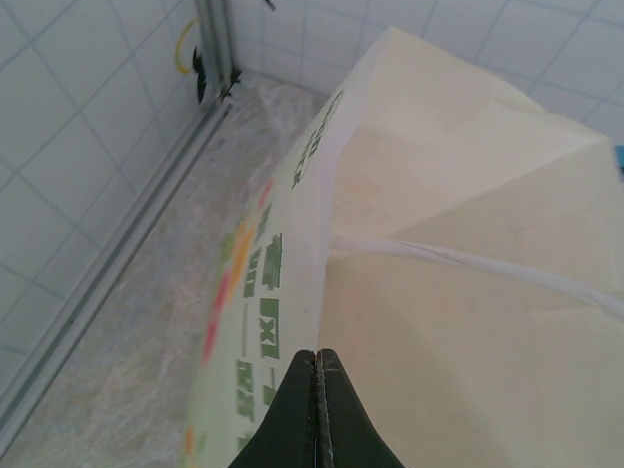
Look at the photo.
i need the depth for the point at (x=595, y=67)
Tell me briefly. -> Looks like 42.3 centimeters.
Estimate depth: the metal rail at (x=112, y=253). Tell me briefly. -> Somewhere near 47.2 centimeters.
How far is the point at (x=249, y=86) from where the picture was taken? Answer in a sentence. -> Its depth is about 57.2 centimeters.
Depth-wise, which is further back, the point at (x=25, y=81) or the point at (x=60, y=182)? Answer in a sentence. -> The point at (x=60, y=182) is the more distant one.
